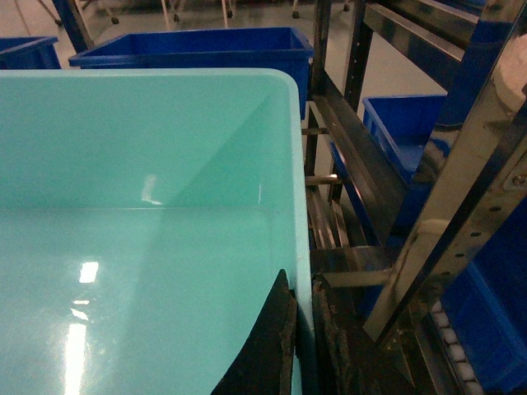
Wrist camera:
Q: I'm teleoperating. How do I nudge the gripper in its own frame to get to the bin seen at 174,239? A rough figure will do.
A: It's 7 cm left, 5 cm down and 9 cm forward.
